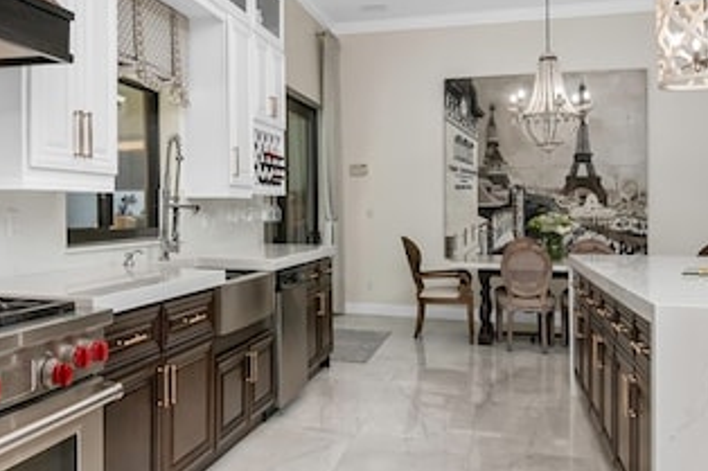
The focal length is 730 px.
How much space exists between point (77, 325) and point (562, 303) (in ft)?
18.1

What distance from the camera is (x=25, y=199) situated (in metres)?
2.84

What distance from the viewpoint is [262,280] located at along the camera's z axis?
3853mm

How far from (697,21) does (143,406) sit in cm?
312

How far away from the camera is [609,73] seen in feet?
24.9

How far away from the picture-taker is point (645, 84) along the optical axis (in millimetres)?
7557

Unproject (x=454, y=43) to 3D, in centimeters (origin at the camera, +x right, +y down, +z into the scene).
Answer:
(100, -201, 789)

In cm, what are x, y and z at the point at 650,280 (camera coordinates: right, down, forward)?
(116, 18, 319)

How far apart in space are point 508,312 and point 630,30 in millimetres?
3204

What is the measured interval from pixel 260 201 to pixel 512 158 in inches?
120

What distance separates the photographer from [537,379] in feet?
17.6

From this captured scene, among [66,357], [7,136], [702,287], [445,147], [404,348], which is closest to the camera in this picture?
[66,357]

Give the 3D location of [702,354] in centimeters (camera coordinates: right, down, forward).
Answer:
(100, 35, 237)

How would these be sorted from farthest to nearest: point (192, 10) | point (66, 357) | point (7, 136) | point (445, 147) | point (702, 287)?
point (445, 147), point (192, 10), point (702, 287), point (7, 136), point (66, 357)

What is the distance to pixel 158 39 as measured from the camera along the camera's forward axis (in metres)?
3.97

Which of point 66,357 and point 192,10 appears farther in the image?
point 192,10

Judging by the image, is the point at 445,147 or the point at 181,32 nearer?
the point at 181,32

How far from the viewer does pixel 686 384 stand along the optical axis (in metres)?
2.37

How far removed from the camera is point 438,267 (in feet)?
25.8

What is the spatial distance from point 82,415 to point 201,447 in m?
1.22

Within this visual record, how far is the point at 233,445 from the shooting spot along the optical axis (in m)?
3.59

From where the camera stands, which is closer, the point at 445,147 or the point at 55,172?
the point at 55,172

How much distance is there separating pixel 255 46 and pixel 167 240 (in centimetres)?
164
